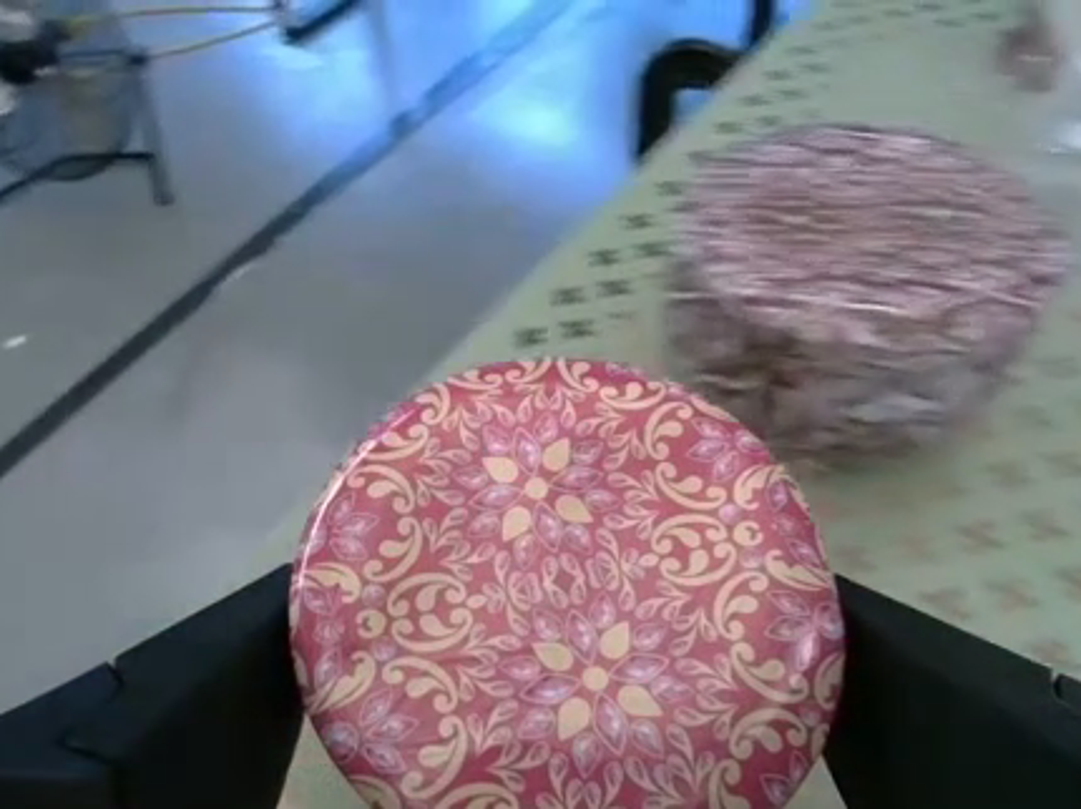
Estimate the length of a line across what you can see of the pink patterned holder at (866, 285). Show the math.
True size ≈ 5.9 cm
Opposite edges: (680, 201), (1007, 373)
Apparent size = √((1007 − 680)² + (373 − 201)²) = 369 px
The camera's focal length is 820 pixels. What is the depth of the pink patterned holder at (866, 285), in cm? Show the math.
Depth = focal length × true size ÷ apparent size = 820 × 5.9 ÷ 369 = 13.1 cm
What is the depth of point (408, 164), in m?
1.906
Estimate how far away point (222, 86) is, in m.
2.241
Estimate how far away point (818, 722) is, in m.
0.081
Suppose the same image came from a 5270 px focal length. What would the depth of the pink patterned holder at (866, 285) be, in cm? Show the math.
Depth = focal length × true size ÷ apparent size = 5270 × 5.9 ÷ 369 = 84.3 cm
